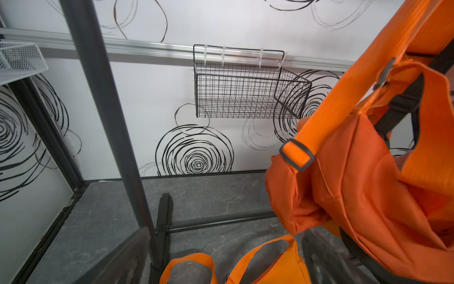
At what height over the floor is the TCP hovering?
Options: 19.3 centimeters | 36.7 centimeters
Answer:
36.7 centimeters
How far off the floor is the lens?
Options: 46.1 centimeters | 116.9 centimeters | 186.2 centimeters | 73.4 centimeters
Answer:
46.1 centimeters
